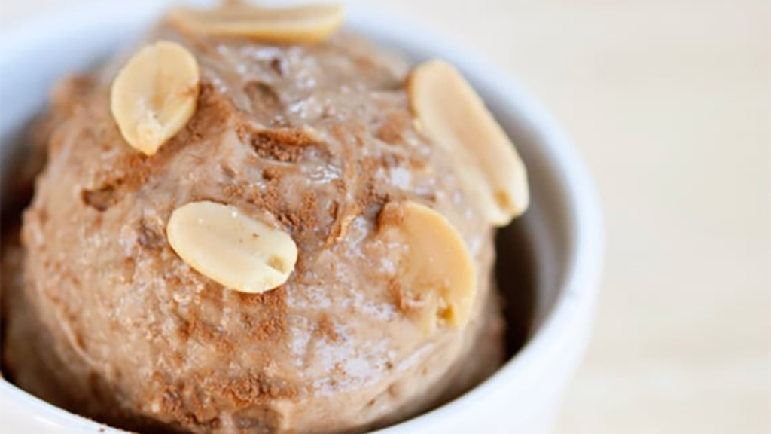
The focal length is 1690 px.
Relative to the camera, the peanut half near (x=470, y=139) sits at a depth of 15 cm.
